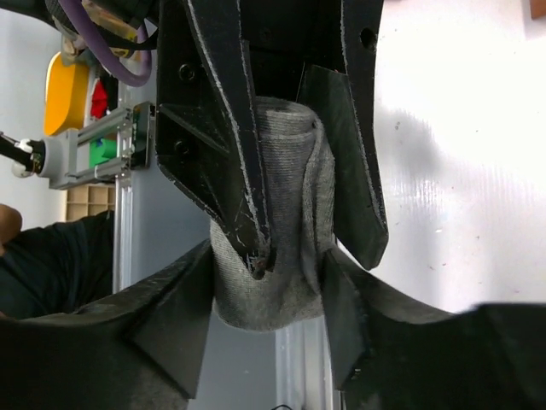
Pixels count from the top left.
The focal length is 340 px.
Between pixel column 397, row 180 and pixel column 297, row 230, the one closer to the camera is pixel column 297, row 230.
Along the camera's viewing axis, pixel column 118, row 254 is 78 cm out.
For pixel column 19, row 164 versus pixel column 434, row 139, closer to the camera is pixel column 434, row 139.
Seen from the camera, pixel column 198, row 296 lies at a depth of 11 cm.
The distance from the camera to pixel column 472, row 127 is 35 cm.
